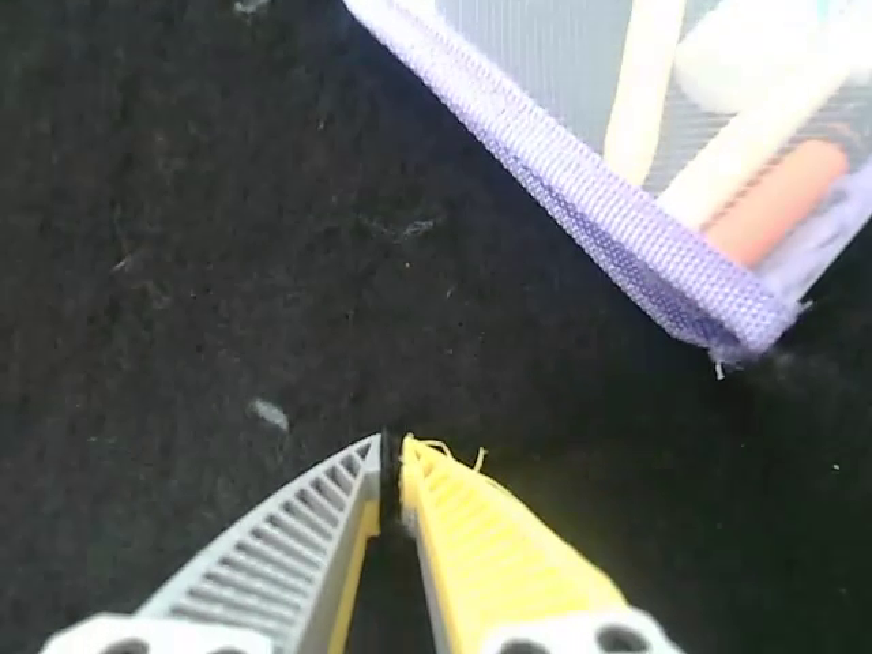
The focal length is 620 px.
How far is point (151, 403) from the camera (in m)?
0.144
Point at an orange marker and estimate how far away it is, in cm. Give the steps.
Position in the image: (785, 196)
Edge pixels: (760, 180), (800, 221)
Apparent size = sqrt((800 - 760)^2 + (221 - 180)^2) = 57 px
True size ≈ 1.3 cm
Distance from the camera = focal length * true size / apparent size = 620 * 1.3 / 57 = 14.1 cm
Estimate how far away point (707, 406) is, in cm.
14.6
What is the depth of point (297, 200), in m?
0.149
